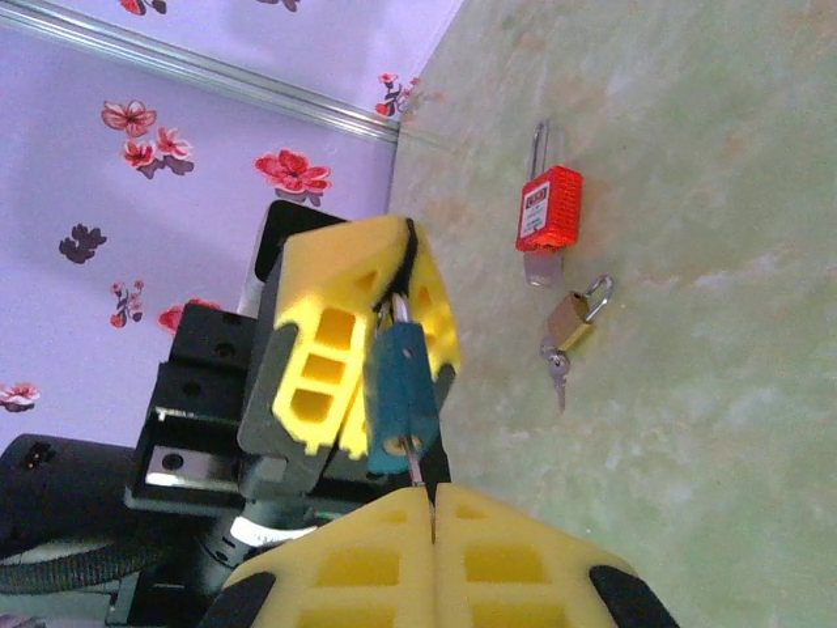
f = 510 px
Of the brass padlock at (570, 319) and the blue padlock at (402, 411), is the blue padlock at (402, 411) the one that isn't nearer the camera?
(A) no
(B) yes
A
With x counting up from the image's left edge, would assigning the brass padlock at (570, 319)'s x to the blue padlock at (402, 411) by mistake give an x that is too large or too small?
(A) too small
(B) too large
B
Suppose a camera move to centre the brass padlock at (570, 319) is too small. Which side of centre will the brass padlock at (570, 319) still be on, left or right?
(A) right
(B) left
A
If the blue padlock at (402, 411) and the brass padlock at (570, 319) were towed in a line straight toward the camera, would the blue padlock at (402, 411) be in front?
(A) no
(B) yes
B
